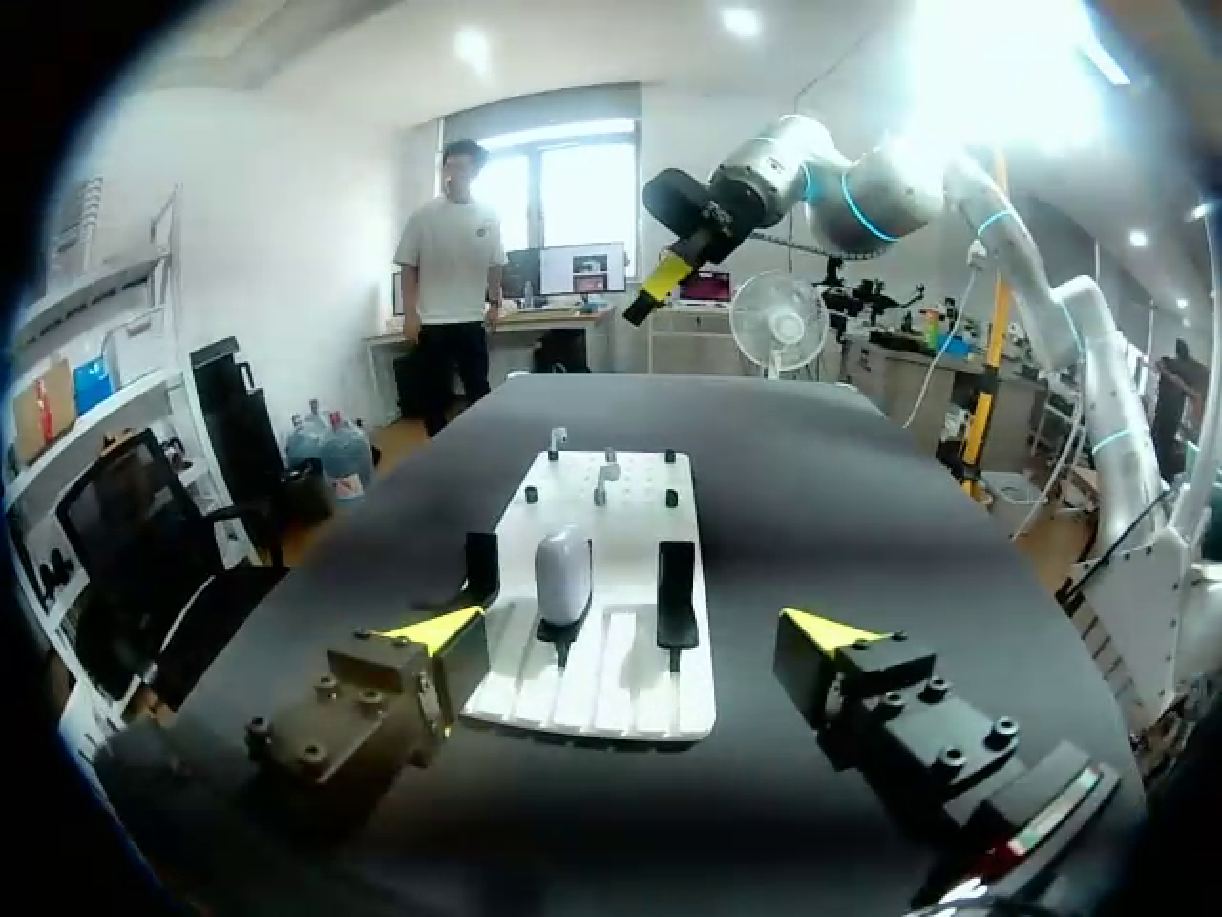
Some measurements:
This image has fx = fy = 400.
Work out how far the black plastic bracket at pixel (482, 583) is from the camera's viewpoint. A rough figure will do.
I'd say 23 cm.
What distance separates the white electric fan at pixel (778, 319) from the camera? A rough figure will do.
Close to 104 cm.
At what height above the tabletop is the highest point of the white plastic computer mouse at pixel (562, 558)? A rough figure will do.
Its top is 7 cm up.
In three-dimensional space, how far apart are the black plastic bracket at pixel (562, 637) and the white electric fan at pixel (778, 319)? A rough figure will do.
I get 110 cm.
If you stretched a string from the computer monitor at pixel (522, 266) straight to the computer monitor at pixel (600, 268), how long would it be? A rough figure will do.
Roughly 53 cm in a straight line.
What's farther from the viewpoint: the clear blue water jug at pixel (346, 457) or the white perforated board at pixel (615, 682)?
That would be the clear blue water jug.
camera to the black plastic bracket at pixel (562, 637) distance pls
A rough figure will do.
18 cm, roughly.
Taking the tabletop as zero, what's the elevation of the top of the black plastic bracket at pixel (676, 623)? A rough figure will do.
Its top is 4 cm up.
